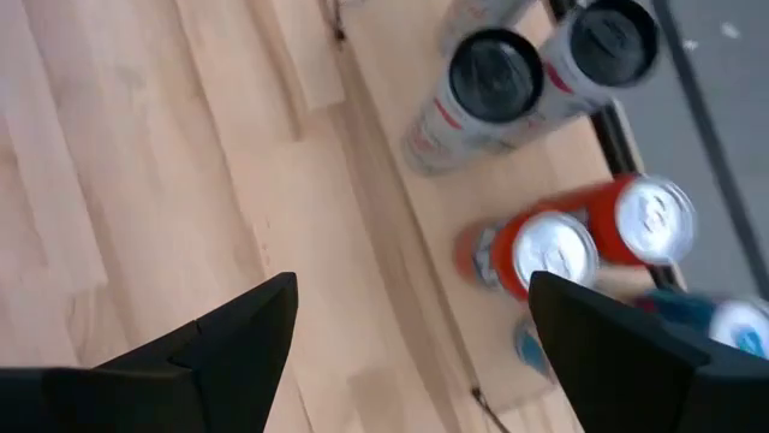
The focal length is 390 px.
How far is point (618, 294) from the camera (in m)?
0.376
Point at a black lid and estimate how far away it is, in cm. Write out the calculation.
Location: (495, 67)
Opposite edges: (496, 29), (496, 123)
Span in pixels = 123 - 29 = 94 px
Physical span ≈ 5.2 cm
Distance from the camera = focal length · physical span / span in pixels = 390 · 5.2 / 94 = 21.6 cm
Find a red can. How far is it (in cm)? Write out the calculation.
Location: (633, 209)
Opposite edges: (617, 177), (617, 264)
Span in pixels = 264 - 177 = 87 px
Physical span ≈ 5.8 cm
Distance from the camera = focal length · physical span / span in pixels = 390 · 5.8 / 87 = 26.0 cm
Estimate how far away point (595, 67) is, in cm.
21.9
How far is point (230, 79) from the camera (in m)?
0.395
